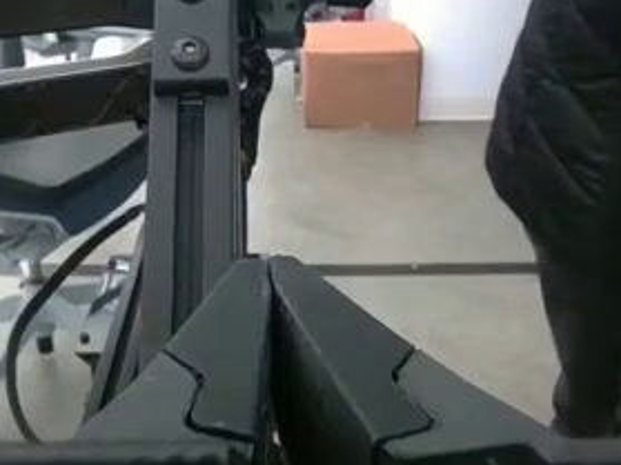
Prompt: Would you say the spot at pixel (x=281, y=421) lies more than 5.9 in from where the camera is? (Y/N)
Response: N.

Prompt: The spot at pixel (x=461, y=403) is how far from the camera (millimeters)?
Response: Approximately 67 mm.

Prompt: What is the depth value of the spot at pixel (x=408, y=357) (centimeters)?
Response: 7.5 cm.

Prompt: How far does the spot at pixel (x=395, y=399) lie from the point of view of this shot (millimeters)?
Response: About 67 mm.

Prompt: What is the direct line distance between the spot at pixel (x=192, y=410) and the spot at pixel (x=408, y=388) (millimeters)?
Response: About 20 mm apart.

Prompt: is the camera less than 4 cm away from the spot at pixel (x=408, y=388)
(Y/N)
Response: N.

